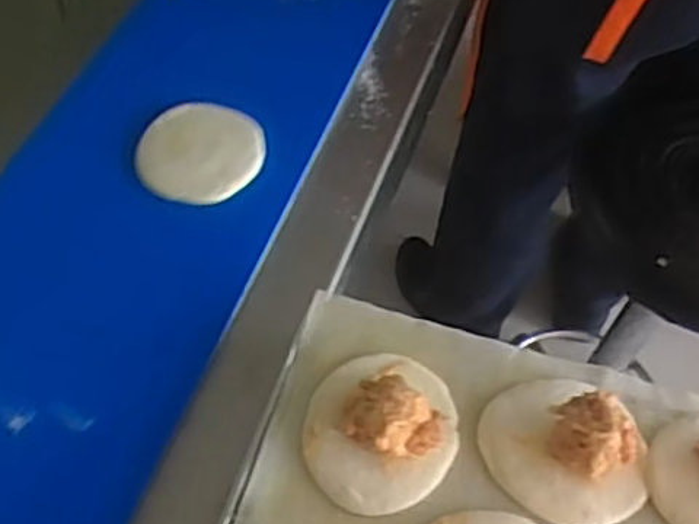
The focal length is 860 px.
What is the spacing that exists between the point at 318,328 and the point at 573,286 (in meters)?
0.996

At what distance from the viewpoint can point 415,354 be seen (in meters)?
0.522

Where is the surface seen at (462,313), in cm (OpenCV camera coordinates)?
(17.9, 8.2, 135.8)

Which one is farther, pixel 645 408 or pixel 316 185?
pixel 316 185

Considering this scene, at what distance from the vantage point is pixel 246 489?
46.2cm

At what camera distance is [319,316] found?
52.7 cm

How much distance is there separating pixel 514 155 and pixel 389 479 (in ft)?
2.023

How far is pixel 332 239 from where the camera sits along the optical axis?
0.601 m

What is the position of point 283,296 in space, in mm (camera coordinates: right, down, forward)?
(-44, 23, 567)

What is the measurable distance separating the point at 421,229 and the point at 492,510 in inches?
42.90

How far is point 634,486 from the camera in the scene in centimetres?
48.1

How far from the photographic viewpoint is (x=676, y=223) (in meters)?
0.892

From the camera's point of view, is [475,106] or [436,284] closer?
[475,106]

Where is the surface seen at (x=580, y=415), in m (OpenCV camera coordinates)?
(0.128, 0.085, 0.474)

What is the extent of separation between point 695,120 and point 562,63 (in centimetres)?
16.4

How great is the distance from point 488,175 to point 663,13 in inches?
13.30

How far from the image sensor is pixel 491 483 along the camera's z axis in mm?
484

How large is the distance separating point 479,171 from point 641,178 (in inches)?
9.87

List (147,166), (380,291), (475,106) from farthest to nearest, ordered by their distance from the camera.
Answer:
(380,291) > (475,106) > (147,166)

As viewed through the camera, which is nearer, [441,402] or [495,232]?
[441,402]

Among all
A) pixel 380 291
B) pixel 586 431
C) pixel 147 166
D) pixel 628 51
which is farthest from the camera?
pixel 380 291

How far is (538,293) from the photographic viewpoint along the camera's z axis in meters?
1.451

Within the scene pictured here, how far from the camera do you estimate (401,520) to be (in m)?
0.466
